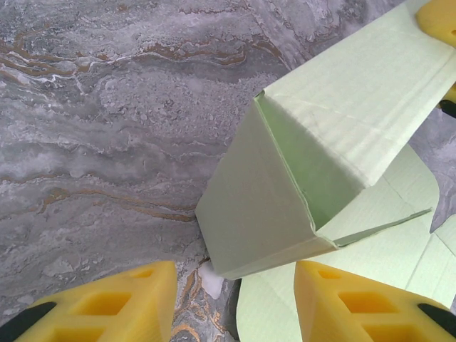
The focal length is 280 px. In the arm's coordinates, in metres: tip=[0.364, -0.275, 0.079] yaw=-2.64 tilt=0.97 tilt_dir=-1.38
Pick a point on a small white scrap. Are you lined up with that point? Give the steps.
Small white scrap: pixel (211, 280)
Where the gripper would land if lowered straight down: (185, 287)
Offset right in the picture ≈ 0.014 m
Offset up in the picture ≈ 0.003 m
Picture right, in the arm's axes = (cos(yaw), sin(yaw)) = (cos(-2.64), sin(-2.64)) = (-0.877, -0.481)
Picture up, in the arm's axes = (-sin(yaw), cos(yaw)) = (0.481, -0.877)
Move = offset right · picture right + offset up · picture up = 0.014 · (-0.877, -0.481) + 0.003 · (0.481, -0.877) = (-0.011, -0.009) m
Target = tip + move = (0.364, -0.275) + (-0.011, -0.009) = (0.353, -0.284) m
Length of the move = √((-0.011)² + (-0.009)²) = 0.014 m
Lined up (within 0.02 m)? 0.014 < 0.02, so yes
